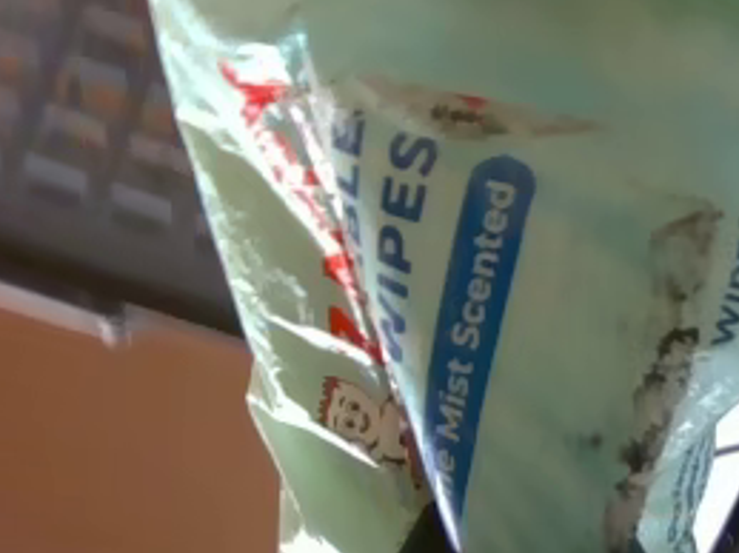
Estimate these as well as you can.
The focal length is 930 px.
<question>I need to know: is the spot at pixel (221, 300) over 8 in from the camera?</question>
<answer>yes</answer>
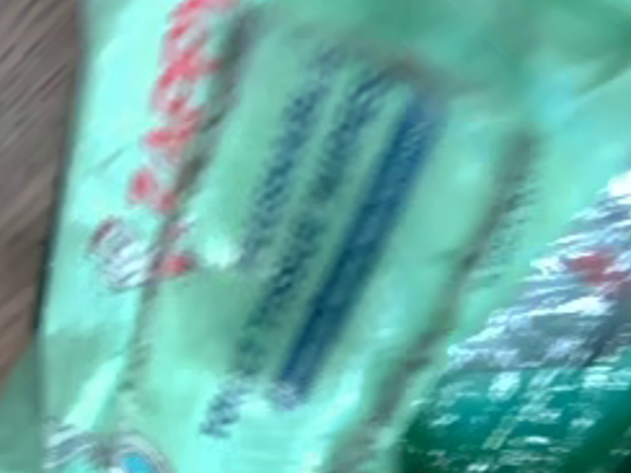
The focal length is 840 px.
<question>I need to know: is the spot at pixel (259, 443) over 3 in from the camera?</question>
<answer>yes</answer>
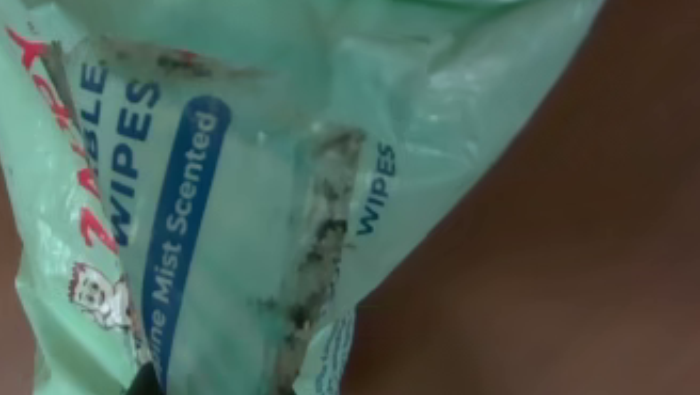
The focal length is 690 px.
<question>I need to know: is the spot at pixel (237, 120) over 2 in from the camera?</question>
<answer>yes</answer>
